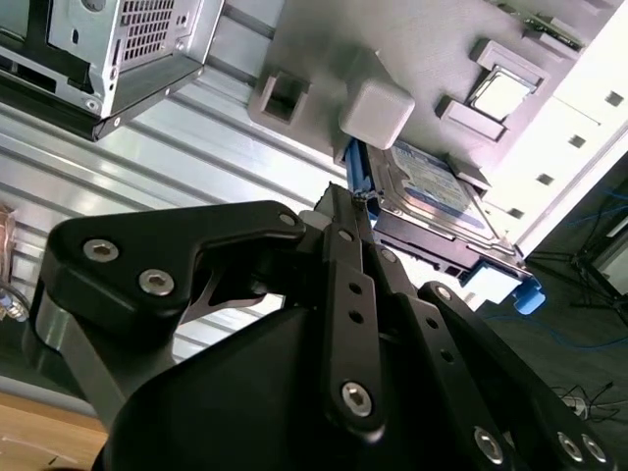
Along the viewing direction, how far away is the point at column 405, row 224? Round it. Tell me briefly. About 20 centimeters from the camera.
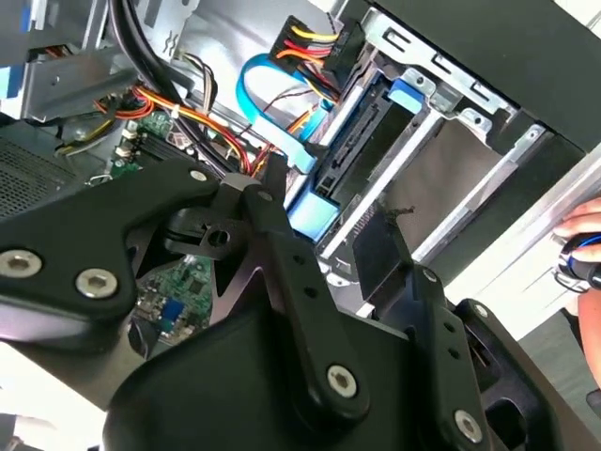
Along the viewing direction, how far away is the point at column 577, row 215? Round it. Tell me briefly. About 36 centimeters from the camera.
